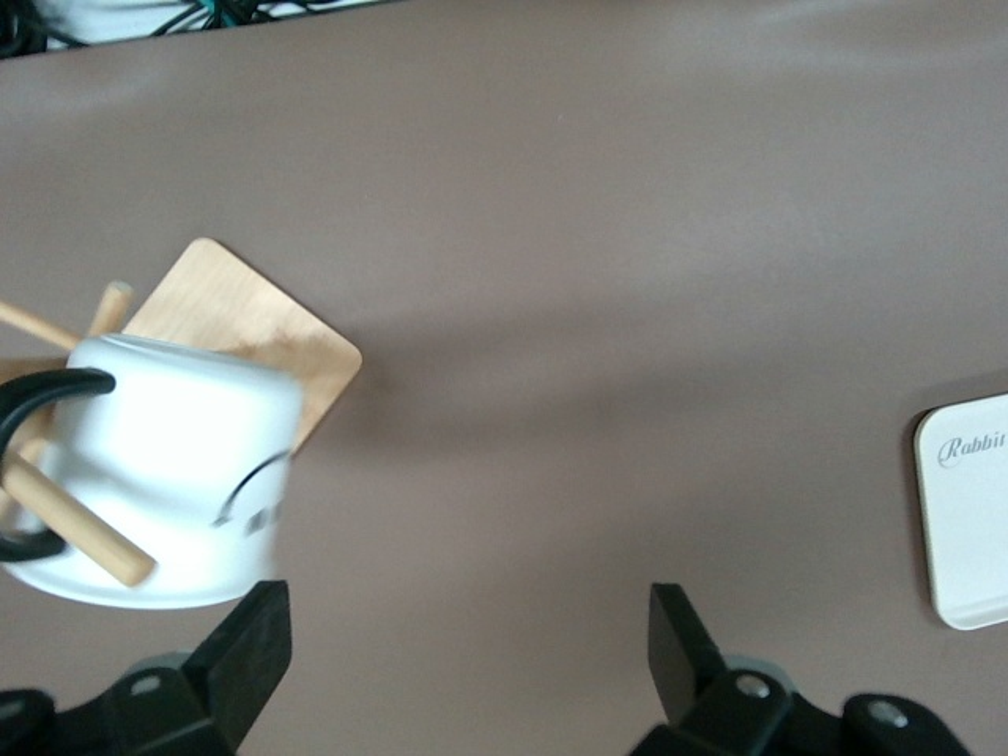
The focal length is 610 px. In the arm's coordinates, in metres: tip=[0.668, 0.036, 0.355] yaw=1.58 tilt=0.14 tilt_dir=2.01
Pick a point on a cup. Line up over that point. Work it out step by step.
Cup: at (166, 474)
Where the gripper would land: (444, 446)
Offset right in the picture ~ -0.106 m
Offset up in the picture ~ 0.030 m, ignoring height (the point only appears below the landing spot because of the viewpoint)
Picture right, in the arm's axes = (cos(yaw), sin(yaw)) = (cos(1.58), sin(1.58)) = (-0.009, 1.000)
Picture up, in the arm's axes = (-sin(yaw), cos(yaw)) = (-1.000, -0.009)
Move = offset right * picture right + offset up * picture up = -0.106 * (-0.009, 1.000) + 0.030 * (-1.000, -0.009) = (-0.029, -0.106) m
New position = tip + move = (0.668, 0.036) + (-0.029, -0.106) = (0.639, -0.070) m
Distance to move = sqrt((-0.029)**2 + (-0.106)**2) = 0.110 m
Lined up before moving (within 0.02 m)? 0.110 >= 0.02, so no
